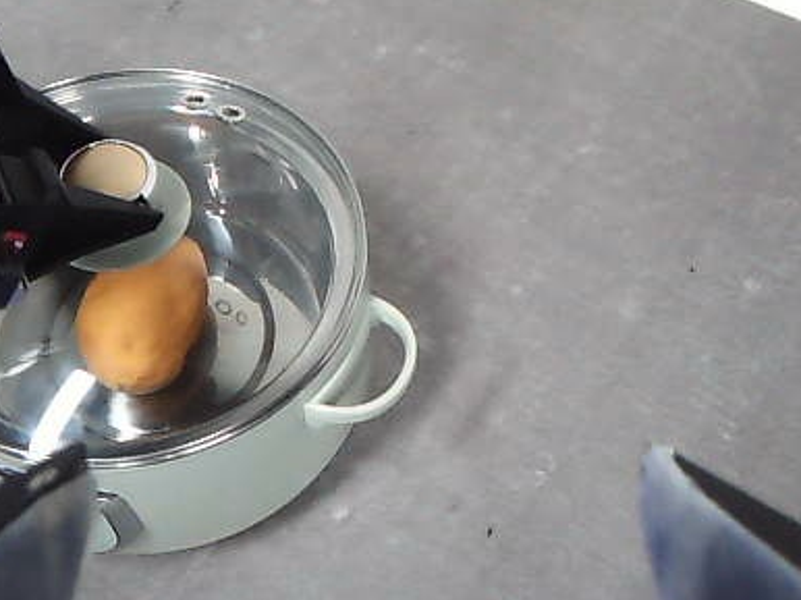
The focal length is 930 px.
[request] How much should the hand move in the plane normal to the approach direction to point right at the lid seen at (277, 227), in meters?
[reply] 0.054 m to the left / 0.097 m down
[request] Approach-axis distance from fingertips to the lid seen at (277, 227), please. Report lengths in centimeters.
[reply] 41.9 cm
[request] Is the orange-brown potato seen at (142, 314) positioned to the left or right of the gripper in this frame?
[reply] left
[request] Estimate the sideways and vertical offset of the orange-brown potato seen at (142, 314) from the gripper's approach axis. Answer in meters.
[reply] 0.118 m to the left / 0.119 m down
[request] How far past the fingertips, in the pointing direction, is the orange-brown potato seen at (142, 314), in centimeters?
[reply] 33.7 cm
